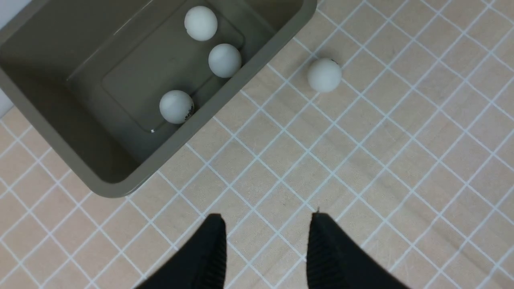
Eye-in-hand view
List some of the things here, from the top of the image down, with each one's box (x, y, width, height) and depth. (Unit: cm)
1. gray plastic bin: [0, 0, 317, 197], 47.1 cm
2. white ball: [184, 6, 34, 35], 43.4 cm
3. white ball: [208, 44, 34, 34], 42.7 cm
4. white ball: [307, 59, 35, 34], 42.1 cm
5. white ball: [159, 90, 35, 34], 42.6 cm

